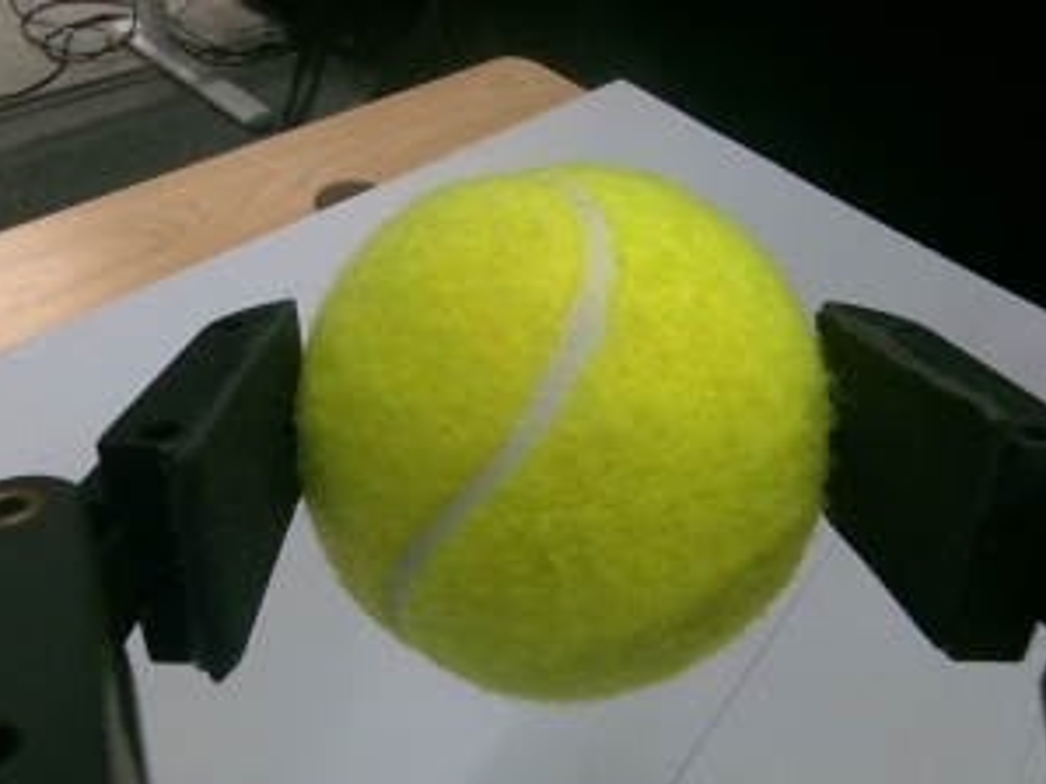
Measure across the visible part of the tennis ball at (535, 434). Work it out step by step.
Actual size ≈ 5.9 cm
Edges: (302, 434), (827, 434)
Size in the image = 827 − 302 = 525 px
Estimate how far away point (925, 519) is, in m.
0.086
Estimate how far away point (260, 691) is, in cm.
23.8
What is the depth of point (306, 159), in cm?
47.4
